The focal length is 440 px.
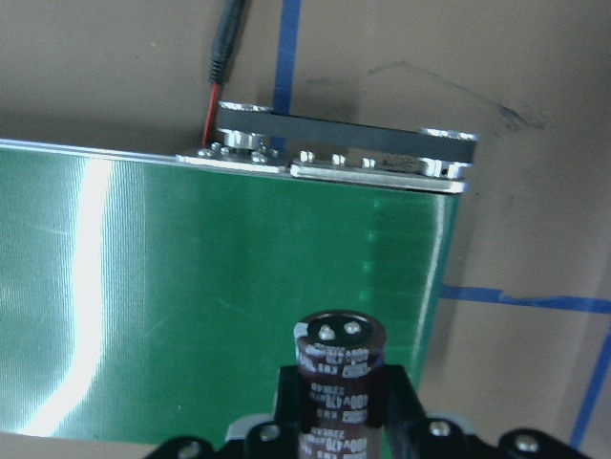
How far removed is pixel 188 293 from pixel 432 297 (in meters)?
0.117

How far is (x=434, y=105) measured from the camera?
25.5 cm

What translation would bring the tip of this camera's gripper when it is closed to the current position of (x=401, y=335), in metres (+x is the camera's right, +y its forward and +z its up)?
(0.034, 0.060, 0.006)

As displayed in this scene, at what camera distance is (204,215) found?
19.8 centimetres

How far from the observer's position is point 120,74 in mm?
247

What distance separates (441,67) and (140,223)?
182 millimetres

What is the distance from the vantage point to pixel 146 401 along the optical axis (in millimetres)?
223

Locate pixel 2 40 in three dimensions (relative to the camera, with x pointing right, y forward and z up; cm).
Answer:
(-17.0, 24.1, 10.2)

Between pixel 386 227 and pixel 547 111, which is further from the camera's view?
pixel 547 111

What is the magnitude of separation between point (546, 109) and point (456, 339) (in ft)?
0.510

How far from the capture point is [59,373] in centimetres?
21.8

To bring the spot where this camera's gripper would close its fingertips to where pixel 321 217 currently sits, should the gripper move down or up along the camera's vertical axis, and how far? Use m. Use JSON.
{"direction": "up", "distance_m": 0.064}

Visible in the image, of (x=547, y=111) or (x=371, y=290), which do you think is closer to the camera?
(x=371, y=290)

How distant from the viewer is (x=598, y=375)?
308mm

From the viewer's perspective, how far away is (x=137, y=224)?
199 mm

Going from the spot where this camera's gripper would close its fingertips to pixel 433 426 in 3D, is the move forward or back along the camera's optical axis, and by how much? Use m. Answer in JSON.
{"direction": "back", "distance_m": 0.047}

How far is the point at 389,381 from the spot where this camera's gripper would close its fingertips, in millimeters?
23

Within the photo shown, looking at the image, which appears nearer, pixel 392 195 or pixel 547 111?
pixel 392 195

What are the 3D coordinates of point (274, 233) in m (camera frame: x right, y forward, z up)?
(-0.017, 0.201, -0.003)

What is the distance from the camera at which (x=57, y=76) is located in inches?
9.72

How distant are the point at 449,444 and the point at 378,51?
206 millimetres

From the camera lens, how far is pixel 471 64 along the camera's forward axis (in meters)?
0.250

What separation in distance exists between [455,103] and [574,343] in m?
0.185

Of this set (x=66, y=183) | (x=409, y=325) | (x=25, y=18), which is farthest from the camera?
(x=25, y=18)

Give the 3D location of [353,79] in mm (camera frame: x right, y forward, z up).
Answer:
(24, 250, 83)

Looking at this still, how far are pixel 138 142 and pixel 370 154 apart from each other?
0.455 feet

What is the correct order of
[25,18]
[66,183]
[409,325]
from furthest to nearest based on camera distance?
[25,18] → [409,325] → [66,183]
